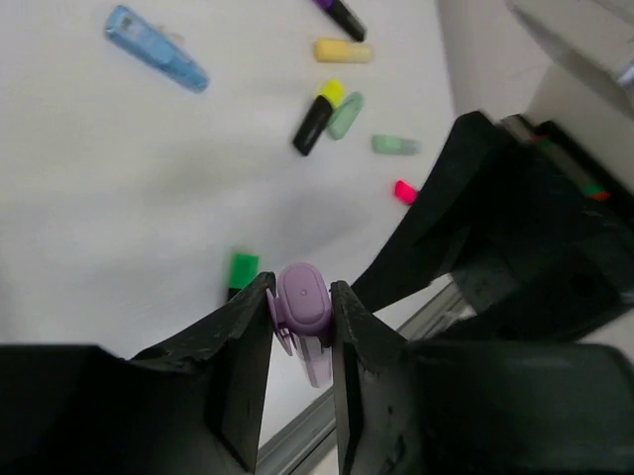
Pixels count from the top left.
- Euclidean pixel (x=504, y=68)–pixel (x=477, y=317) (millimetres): 711
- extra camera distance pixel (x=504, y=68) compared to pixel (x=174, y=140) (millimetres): 377
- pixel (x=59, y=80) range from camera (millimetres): 264
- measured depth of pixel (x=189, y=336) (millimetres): 86
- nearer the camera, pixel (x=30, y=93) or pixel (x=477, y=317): pixel (x=477, y=317)
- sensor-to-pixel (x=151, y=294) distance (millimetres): 304
